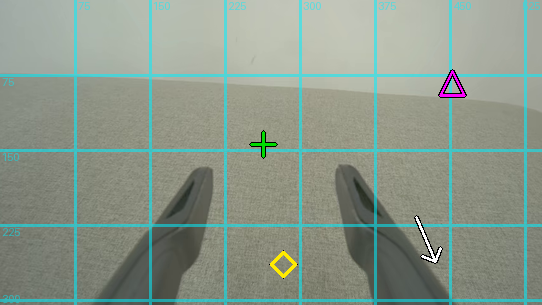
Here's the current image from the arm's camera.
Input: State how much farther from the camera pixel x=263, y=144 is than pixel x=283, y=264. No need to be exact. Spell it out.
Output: eleven centimetres
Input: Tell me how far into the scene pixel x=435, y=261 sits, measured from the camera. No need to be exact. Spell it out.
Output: twenty centimetres
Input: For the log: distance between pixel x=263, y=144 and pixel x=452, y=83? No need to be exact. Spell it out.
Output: fifty centimetres
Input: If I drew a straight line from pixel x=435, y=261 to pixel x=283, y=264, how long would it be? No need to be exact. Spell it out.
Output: ten centimetres
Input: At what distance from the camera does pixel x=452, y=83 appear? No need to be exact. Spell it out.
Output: sixty-one centimetres
